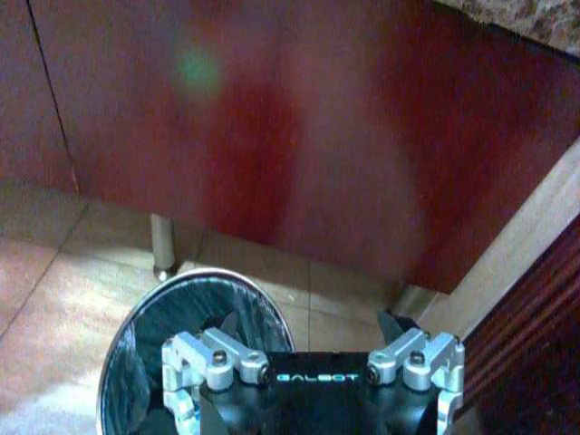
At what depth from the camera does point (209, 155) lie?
1.570 feet

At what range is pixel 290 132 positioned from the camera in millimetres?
451

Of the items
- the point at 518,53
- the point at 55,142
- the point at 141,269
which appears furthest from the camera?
the point at 141,269

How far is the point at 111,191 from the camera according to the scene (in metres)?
0.528

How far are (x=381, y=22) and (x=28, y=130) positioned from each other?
0.550 m

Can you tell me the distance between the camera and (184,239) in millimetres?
761

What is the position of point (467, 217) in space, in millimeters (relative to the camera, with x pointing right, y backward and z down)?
(310, -522, -8)

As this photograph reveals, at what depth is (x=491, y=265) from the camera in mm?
550

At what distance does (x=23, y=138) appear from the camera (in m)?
0.477

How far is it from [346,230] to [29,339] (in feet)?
2.104

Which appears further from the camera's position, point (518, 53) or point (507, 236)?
point (507, 236)

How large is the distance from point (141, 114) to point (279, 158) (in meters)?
0.215

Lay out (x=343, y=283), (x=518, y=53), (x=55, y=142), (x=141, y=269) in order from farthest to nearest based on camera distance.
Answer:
(x=343, y=283)
(x=141, y=269)
(x=55, y=142)
(x=518, y=53)

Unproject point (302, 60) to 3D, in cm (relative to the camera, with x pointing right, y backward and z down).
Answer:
(1.3, -39.4, -16.3)

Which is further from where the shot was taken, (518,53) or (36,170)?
(36,170)

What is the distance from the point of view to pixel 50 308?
0.617 m

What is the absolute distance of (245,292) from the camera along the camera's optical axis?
45.0cm

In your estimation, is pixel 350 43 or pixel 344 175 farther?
pixel 344 175

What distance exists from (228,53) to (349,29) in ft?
0.523

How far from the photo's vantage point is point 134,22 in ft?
1.241

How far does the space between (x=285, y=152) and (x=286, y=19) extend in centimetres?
14.7

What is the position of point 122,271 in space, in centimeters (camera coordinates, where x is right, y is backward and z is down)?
(-40.6, -70.0, 8.7)

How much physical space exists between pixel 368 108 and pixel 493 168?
222mm
